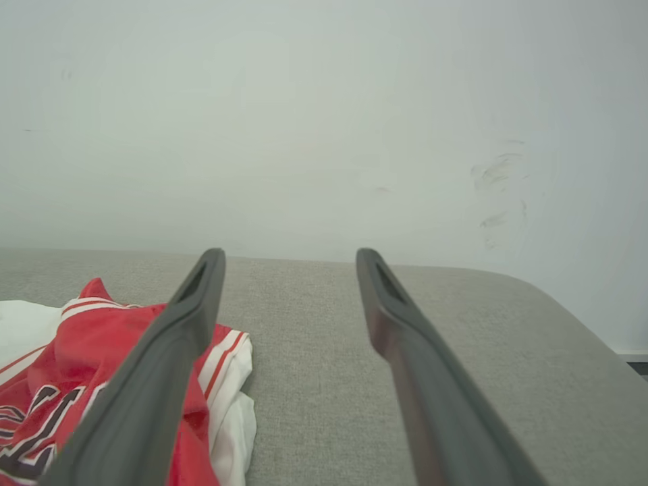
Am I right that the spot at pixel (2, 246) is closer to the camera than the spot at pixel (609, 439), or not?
No

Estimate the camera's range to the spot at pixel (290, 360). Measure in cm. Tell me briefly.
Depth: 28.9 centimetres.

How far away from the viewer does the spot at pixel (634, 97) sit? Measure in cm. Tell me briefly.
About 56.7 centimetres from the camera.

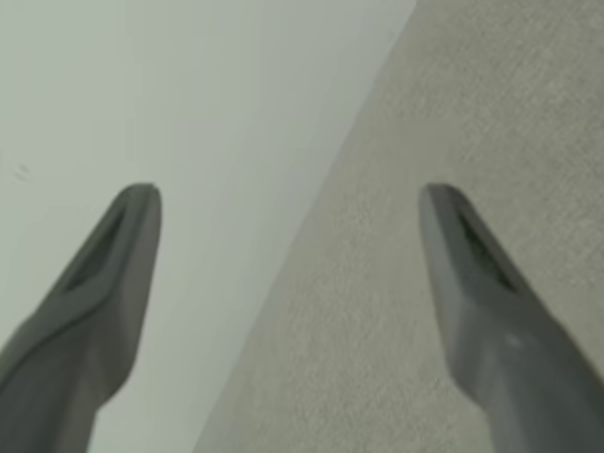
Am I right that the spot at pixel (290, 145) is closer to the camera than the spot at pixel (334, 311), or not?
No

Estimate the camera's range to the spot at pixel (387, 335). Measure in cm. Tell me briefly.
Depth: 30.9 centimetres.

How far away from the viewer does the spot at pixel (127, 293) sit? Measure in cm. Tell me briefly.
About 8.9 centimetres from the camera.

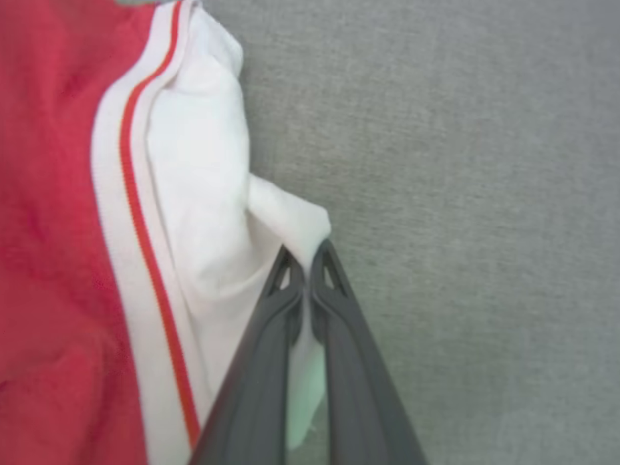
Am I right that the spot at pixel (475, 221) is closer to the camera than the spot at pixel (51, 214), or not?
No

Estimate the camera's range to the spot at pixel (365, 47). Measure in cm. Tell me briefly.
Depth: 14.3 centimetres.

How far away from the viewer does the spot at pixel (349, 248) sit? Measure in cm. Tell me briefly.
About 13.1 centimetres from the camera.

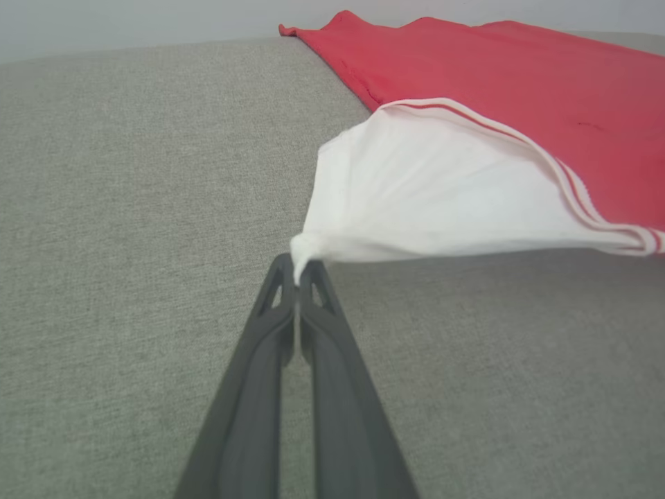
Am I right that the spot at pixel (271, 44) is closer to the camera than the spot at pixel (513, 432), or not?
No

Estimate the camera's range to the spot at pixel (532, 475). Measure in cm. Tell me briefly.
Depth: 14.6 centimetres.

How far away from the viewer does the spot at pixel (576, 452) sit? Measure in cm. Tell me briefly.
About 15.3 centimetres from the camera.

